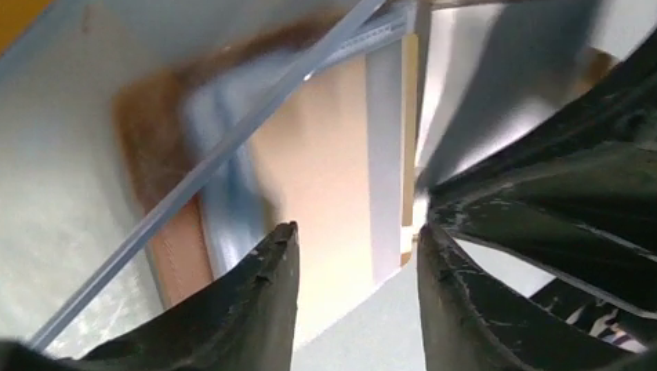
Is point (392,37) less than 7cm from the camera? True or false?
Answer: False.
